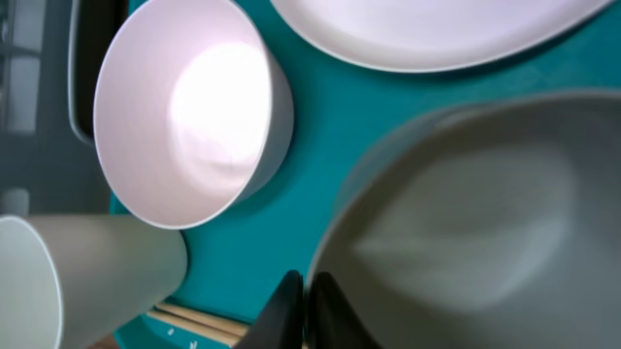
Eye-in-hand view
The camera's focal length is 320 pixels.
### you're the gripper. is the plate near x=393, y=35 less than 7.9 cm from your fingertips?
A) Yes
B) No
B

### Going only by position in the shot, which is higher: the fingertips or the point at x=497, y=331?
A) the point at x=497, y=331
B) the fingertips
B

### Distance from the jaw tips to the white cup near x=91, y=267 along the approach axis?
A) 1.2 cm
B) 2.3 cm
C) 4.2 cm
C

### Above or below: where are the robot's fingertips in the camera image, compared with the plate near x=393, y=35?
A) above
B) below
B

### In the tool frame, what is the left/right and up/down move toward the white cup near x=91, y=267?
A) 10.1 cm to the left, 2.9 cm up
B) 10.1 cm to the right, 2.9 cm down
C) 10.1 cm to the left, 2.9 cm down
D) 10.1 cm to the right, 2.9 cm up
C

